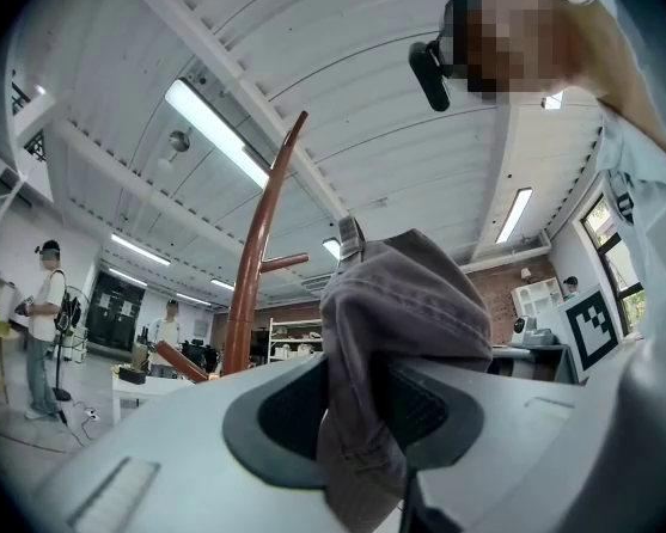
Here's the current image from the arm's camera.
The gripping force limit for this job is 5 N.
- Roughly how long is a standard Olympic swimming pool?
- 50 metres
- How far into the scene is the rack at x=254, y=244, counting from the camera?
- Close to 0.9 feet.
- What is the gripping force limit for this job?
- 5 N
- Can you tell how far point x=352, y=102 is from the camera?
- Depth: 3.9 feet.
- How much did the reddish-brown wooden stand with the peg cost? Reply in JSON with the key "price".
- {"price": "can't tell from the photo"}
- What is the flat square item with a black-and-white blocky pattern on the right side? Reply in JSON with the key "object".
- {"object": "fiducial marker board"}
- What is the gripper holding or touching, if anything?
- The gripper is holding a greyish-brown piece of fabric that looks like a garment or cap.
